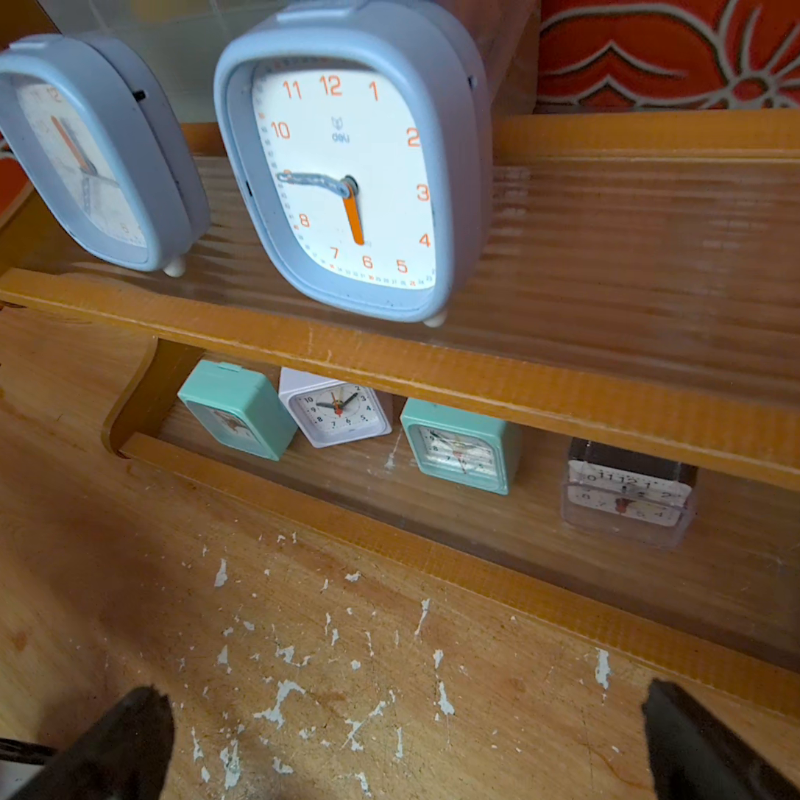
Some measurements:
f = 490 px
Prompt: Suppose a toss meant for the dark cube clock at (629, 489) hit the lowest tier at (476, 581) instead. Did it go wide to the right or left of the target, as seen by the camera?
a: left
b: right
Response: a

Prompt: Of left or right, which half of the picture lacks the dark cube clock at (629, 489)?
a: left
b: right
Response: a

